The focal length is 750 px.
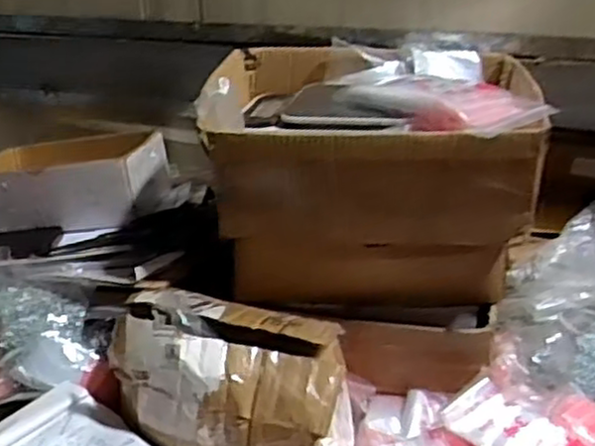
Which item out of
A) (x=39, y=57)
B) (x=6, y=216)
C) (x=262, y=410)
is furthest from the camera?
(x=39, y=57)

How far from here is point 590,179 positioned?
1.069 m

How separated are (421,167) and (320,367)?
0.207m

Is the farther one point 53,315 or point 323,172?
point 53,315

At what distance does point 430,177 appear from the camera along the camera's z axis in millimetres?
720

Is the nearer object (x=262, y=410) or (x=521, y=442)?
(x=262, y=410)

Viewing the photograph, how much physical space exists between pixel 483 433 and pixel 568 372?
14.4 centimetres

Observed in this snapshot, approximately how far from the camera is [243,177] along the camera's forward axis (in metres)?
0.746

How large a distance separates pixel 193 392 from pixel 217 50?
0.487 metres

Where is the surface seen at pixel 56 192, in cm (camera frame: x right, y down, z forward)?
(-30.9, -3.9, 93.3)

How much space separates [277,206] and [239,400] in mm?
204

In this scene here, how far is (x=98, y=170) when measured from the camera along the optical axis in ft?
2.997

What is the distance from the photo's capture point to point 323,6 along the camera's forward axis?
0.905 meters

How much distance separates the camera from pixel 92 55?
1.032m

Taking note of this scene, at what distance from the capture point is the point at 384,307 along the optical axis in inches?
35.34

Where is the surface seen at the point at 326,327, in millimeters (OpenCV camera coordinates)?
(28, 105, 758)

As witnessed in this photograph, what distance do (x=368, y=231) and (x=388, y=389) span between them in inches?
8.12

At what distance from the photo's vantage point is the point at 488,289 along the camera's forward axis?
0.831 m

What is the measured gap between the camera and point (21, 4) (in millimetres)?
997

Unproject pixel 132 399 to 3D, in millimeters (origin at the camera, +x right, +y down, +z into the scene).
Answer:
(-164, 176, 726)

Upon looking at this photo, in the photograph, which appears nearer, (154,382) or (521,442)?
(154,382)

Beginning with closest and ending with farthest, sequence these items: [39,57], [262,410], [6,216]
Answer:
[262,410], [6,216], [39,57]

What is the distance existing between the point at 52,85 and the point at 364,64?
1.522 ft
